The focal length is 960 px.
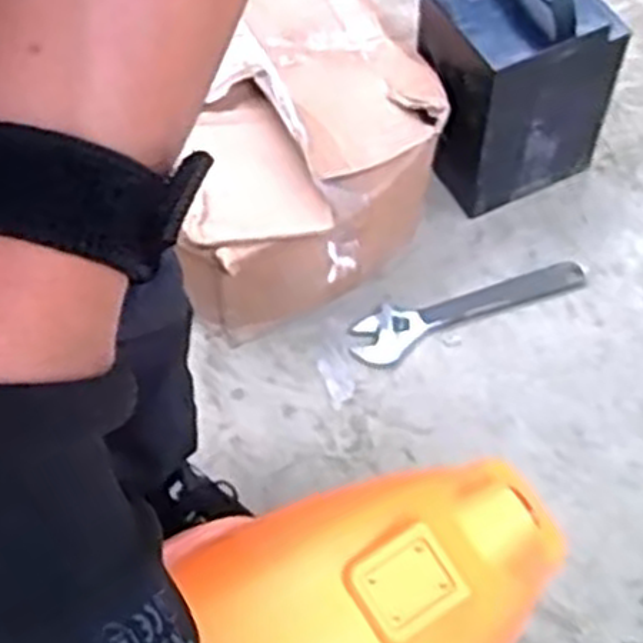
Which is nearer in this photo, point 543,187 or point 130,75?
point 130,75

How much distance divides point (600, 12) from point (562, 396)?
418mm

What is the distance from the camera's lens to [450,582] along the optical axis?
0.593 m

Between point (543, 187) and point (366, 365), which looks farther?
point (543, 187)

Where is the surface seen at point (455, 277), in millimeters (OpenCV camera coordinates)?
(160, -53, 1164)

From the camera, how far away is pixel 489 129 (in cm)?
106.7

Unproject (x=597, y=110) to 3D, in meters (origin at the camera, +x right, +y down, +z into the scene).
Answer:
(0.330, -0.252, 1.155)

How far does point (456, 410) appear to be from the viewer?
3.554ft

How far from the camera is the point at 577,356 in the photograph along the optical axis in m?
1.122

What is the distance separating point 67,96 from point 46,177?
1.6 cm

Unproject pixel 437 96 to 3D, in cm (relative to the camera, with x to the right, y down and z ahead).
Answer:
(12.7, -24.5, 104.2)

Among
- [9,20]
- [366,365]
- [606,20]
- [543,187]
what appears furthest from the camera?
[543,187]

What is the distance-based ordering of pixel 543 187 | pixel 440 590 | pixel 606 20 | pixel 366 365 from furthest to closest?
pixel 543 187 > pixel 366 365 > pixel 606 20 > pixel 440 590

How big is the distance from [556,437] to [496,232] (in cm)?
27.1

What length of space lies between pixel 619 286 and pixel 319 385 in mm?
375

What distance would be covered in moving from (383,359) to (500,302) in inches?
6.33

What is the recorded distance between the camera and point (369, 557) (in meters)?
0.590

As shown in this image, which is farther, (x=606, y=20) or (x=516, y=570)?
(x=606, y=20)

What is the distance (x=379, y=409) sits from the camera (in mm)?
1086

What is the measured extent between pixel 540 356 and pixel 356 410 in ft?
0.734

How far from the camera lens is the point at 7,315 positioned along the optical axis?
177 millimetres

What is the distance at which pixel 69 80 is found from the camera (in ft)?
0.578

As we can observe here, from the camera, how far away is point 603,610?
98.0 centimetres
